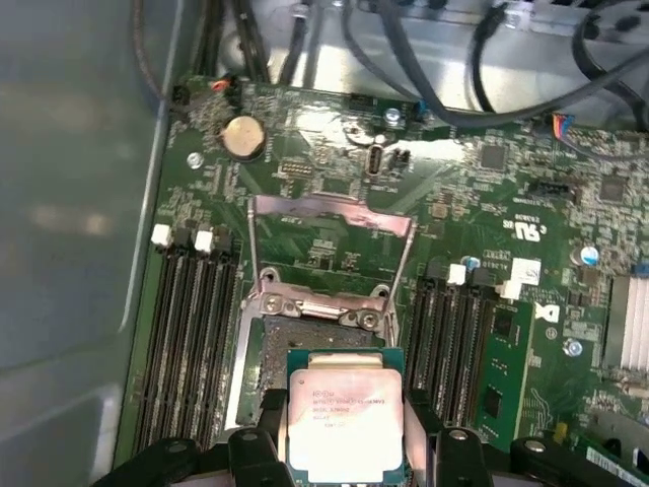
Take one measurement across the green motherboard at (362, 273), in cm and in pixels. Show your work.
Physical size ≈ 23.3 cm
Edge pixels: (146, 273), (629, 273)
Size in the image = 629 - 146 = 483 px
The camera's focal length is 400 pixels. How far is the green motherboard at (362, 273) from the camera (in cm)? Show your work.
Depth = focal length * physical size / size in the image = 400 * 23.3 / 483 = 19.3 cm
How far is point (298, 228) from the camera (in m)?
0.198
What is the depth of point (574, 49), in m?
0.186
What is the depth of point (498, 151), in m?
0.195
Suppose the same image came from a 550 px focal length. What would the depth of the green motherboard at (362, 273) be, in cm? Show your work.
Depth = focal length * physical size / size in the image = 550 * 23.3 / 483 = 26.5 cm
